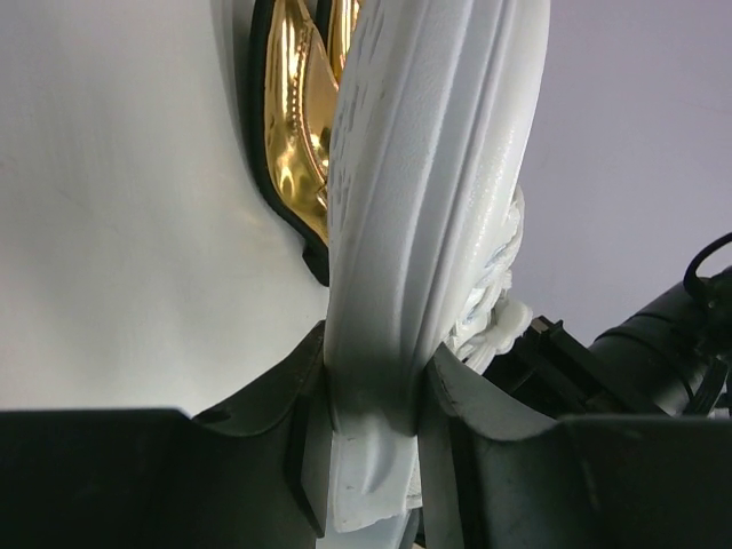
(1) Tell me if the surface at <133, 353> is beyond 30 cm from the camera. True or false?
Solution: False.
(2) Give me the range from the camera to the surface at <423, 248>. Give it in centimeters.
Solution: 9.7 cm from the camera.
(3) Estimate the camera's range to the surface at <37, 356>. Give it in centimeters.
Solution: 19.8 cm or so.
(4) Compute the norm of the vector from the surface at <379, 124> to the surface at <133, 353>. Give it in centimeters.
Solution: Roughly 22.1 cm in a straight line.
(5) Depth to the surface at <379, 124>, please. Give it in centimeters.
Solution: About 9.0 cm from the camera.
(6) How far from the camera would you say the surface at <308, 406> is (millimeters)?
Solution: Depth: 81 mm.
